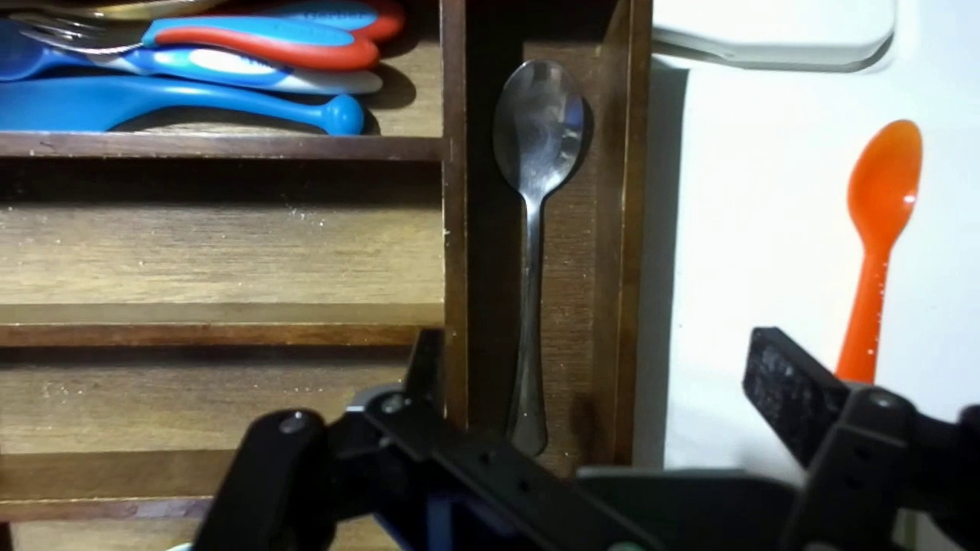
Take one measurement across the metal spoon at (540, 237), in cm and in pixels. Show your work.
Real size ≈ 18.2 cm
Endpoints: (540, 60), (540, 453)
Size in the image = 453 − 60 = 393 px
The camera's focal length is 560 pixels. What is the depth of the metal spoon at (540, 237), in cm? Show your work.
Depth = focal length × real size ÷ size in the image = 560 × 18.2 ÷ 393 = 25.9 cm
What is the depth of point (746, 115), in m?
0.265
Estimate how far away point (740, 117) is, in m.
0.264
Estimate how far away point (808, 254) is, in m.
0.275
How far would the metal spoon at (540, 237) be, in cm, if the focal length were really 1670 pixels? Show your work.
Depth = focal length × real size ÷ size in the image = 1670 × 18.2 ÷ 393 = 77.3 cm
